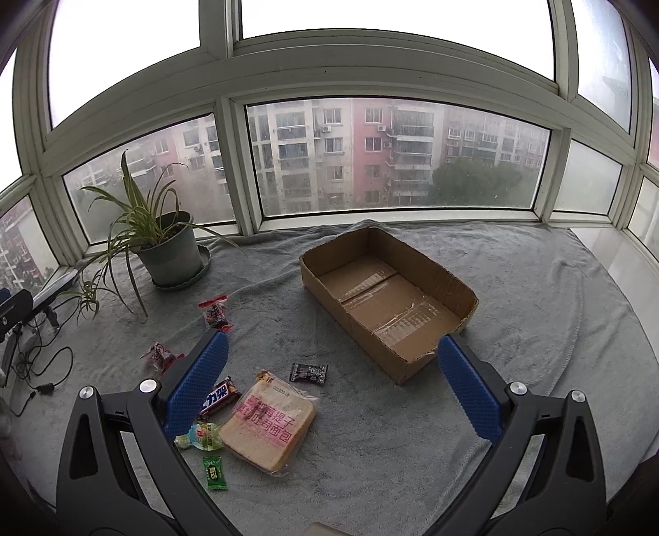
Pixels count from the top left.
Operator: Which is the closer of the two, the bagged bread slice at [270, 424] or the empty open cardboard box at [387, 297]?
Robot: Closer: the bagged bread slice
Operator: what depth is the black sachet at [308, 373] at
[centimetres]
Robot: 30.8 centimetres.
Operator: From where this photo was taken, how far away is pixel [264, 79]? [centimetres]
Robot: That's 35.6 centimetres.
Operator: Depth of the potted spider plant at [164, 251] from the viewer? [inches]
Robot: Roughly 15.3 inches.
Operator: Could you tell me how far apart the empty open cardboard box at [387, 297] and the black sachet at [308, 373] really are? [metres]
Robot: Straight line: 0.182 metres.
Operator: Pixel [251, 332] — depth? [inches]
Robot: About 14.5 inches from the camera.
